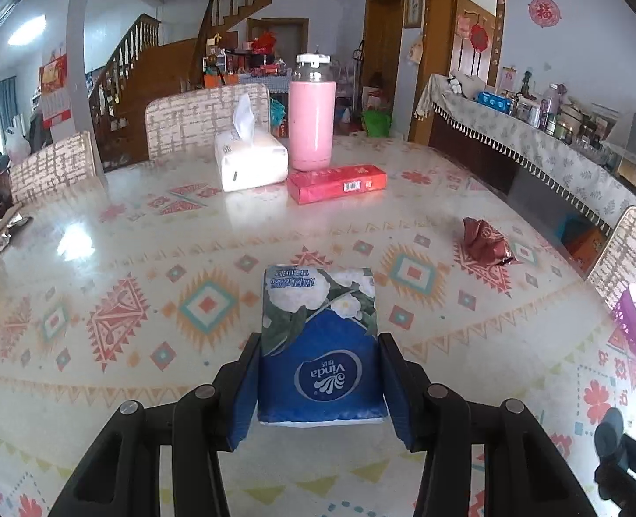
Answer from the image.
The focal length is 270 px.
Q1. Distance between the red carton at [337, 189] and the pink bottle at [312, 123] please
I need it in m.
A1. 0.114 meters

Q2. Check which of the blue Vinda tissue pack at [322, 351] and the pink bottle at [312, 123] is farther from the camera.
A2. the pink bottle

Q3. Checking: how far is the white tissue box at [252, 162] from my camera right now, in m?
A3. 0.341 meters

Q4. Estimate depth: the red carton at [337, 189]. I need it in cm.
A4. 34.2 centimeters

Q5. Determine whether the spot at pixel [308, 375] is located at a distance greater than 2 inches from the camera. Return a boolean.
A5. true

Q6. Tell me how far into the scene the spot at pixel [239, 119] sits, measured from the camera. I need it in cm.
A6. 35.2 centimeters

